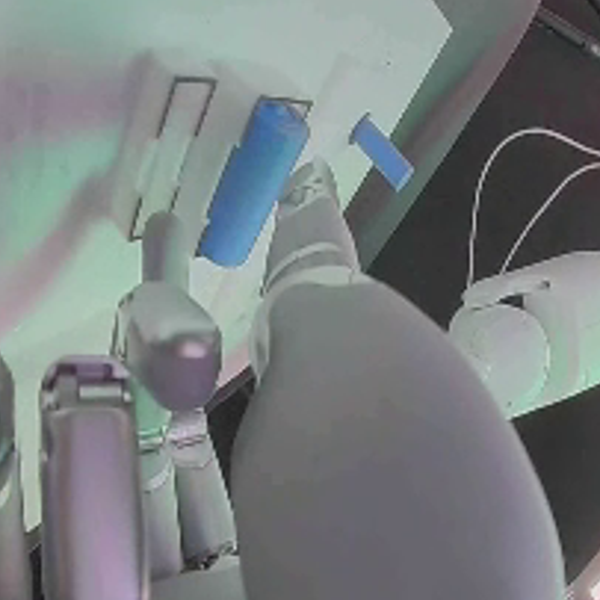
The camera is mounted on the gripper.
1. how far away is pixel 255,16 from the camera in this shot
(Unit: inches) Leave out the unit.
5.2
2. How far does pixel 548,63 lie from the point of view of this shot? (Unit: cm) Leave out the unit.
59.0
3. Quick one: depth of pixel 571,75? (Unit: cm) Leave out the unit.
57.6
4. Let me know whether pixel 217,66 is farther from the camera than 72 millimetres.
Yes
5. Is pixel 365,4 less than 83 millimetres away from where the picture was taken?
No
